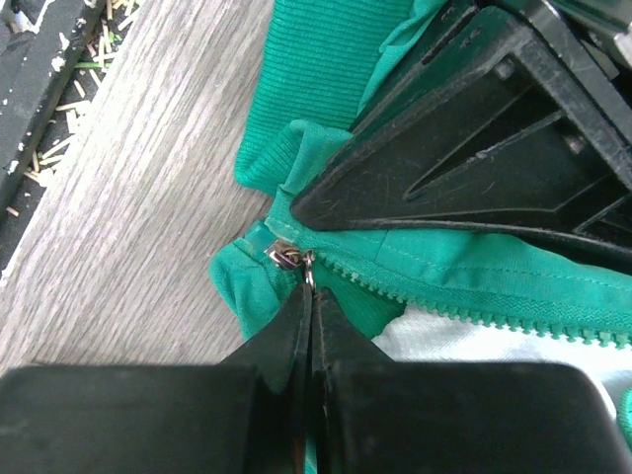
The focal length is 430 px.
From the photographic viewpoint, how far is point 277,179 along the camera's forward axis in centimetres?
14.6

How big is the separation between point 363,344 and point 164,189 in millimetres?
92

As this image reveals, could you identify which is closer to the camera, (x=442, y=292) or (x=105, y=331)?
(x=442, y=292)

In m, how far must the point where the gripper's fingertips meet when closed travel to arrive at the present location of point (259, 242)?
0.025

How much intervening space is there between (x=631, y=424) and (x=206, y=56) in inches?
8.40

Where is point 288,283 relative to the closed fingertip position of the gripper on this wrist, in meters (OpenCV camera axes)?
(-0.007, -0.003, 0.000)

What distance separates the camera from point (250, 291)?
0.495ft

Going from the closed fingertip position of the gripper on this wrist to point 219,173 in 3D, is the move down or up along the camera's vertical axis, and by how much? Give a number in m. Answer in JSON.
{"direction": "up", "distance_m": 0.042}

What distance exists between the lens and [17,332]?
15.8cm

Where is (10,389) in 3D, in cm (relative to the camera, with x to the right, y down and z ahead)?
(-2.4, 1.2, 3.3)

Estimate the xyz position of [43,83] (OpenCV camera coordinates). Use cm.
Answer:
(-8.1, -4.6, 12.7)

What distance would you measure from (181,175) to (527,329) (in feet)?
0.392

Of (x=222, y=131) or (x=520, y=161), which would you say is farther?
(x=222, y=131)

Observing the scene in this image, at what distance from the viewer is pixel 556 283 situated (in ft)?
0.385

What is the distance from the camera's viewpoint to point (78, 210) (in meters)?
0.144

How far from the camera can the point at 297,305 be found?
119mm

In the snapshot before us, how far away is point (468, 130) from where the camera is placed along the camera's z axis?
0.108 m

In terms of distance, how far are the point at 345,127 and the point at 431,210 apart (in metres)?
0.041

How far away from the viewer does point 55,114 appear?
133 mm

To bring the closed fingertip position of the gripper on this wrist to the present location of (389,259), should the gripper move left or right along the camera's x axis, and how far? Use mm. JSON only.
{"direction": "right", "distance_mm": 26}

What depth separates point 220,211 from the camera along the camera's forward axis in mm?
154

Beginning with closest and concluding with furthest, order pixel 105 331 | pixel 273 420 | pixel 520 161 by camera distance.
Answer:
pixel 273 420 → pixel 520 161 → pixel 105 331

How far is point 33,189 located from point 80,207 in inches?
0.63

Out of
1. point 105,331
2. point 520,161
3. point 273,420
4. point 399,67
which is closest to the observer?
point 273,420

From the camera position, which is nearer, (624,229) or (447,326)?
(624,229)

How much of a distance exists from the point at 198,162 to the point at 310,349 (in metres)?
0.083

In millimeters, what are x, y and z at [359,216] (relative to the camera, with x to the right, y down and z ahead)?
(14, -6, 134)
